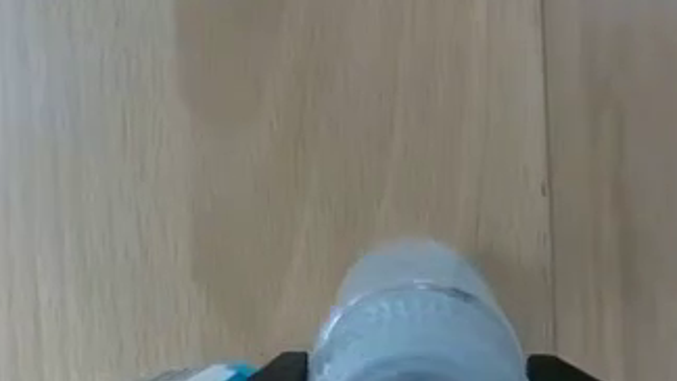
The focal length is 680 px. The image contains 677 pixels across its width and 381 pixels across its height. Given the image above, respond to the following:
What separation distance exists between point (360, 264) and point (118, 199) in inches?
2.42

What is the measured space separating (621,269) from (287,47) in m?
0.185

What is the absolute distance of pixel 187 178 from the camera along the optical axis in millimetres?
157

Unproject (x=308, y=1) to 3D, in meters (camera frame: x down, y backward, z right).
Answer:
(-0.040, -0.150, -0.006)

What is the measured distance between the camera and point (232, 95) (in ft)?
0.508

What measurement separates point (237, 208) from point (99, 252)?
3.7 centimetres

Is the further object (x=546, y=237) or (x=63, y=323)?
(x=63, y=323)

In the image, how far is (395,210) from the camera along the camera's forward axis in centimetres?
14.5

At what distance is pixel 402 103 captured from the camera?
0.145 m

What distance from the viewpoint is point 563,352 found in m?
0.276

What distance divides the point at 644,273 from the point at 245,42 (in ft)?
0.643

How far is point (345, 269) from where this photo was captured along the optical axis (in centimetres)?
14.8

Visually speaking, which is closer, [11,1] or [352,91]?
[352,91]

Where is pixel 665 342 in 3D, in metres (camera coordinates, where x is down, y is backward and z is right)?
(0.062, -0.266, 0.134)

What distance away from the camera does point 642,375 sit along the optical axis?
267 mm

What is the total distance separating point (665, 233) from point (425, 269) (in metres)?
0.189

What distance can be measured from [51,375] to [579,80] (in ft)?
0.726

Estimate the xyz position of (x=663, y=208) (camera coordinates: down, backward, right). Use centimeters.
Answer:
(0.7, -26.7, 13.1)

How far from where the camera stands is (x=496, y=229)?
0.140m

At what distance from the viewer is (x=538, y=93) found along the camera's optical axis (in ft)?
0.452
